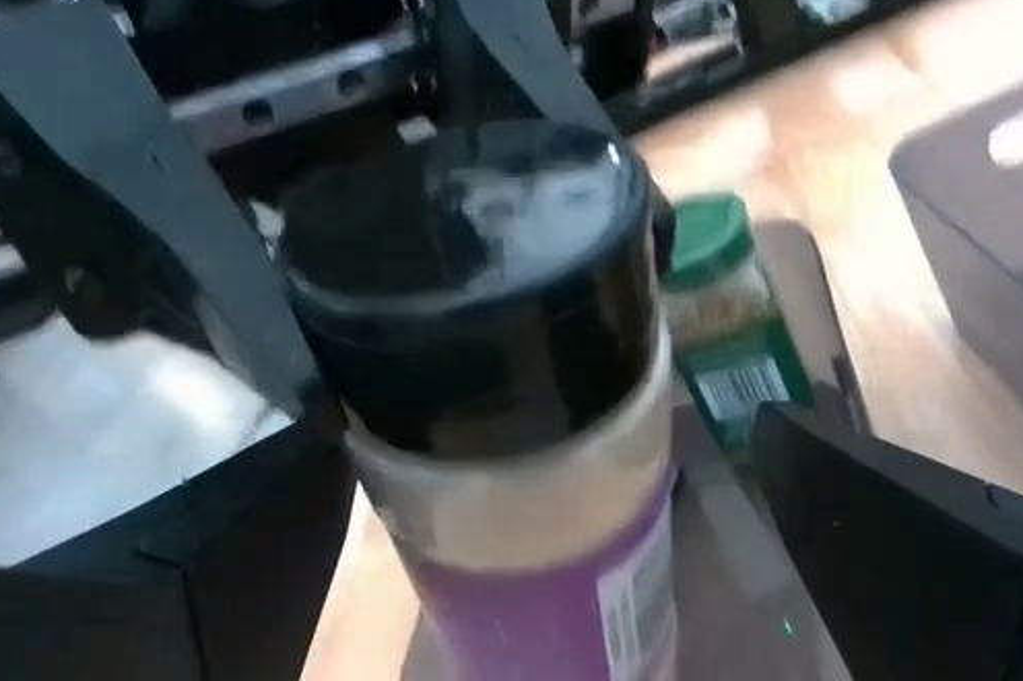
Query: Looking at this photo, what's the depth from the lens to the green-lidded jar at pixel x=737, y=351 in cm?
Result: 24.2
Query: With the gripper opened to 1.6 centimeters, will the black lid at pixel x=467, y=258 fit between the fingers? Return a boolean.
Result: false
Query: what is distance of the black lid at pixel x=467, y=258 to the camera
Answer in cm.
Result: 6.7
